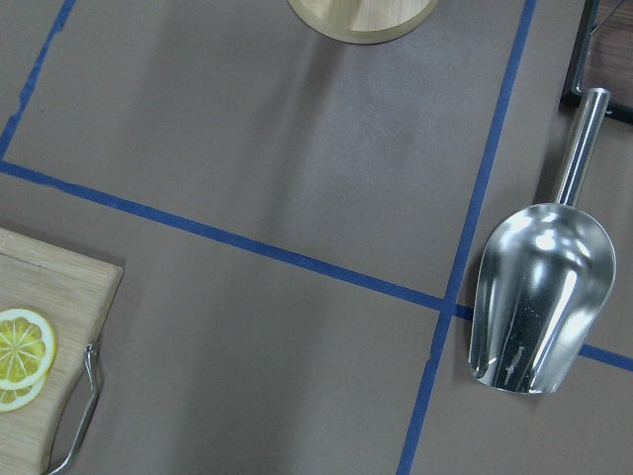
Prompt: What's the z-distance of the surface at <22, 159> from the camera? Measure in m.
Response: 0.389 metres

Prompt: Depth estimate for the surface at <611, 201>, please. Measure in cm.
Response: 38.7 centimetres

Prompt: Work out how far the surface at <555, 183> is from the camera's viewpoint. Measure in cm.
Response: 35.6 centimetres

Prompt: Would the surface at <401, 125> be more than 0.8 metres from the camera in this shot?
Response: no

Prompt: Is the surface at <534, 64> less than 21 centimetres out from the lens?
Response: no

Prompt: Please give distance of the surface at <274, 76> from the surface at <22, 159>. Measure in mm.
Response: 227 millimetres

